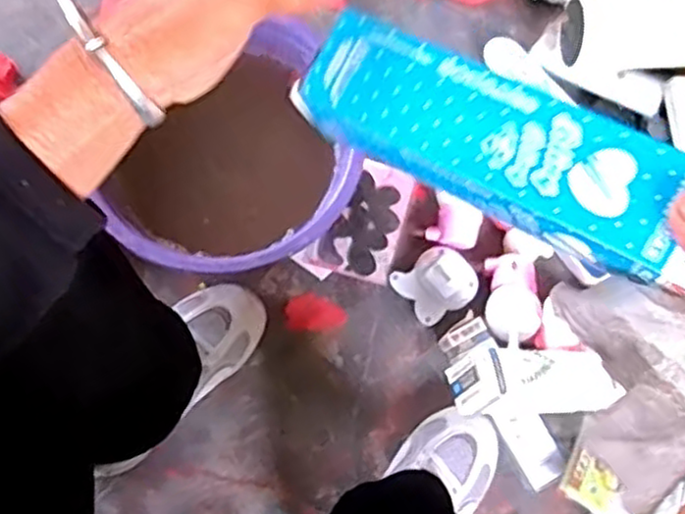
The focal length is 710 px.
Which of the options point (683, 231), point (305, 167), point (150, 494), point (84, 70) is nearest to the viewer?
point (683, 231)

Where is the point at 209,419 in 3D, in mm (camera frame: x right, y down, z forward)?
(-144, 176, 757)

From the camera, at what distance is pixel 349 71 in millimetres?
306

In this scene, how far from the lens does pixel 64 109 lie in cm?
28.7

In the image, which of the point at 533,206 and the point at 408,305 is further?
the point at 408,305

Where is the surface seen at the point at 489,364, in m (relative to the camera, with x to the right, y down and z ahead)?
(0.139, 0.103, 0.673)

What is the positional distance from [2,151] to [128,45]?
6.6 centimetres

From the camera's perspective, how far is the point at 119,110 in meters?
0.296

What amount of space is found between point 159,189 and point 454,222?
355mm

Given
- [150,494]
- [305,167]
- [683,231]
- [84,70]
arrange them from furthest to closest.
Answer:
[305,167], [150,494], [84,70], [683,231]

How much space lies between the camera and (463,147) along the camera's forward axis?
28.9 centimetres

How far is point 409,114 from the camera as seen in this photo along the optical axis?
29.7 cm

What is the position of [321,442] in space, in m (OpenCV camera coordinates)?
(-0.023, 0.202, 0.760)

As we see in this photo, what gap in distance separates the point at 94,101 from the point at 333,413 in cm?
54.0

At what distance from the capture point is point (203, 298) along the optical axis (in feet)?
2.468

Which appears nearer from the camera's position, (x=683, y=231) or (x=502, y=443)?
(x=683, y=231)

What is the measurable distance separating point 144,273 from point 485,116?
567mm

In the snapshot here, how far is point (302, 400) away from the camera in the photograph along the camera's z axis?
77.1 centimetres

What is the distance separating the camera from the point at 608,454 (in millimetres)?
316

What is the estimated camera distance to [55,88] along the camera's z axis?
0.935 feet

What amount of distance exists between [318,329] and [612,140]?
1.780ft

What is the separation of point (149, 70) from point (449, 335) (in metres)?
0.534

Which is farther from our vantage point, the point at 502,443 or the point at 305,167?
the point at 305,167
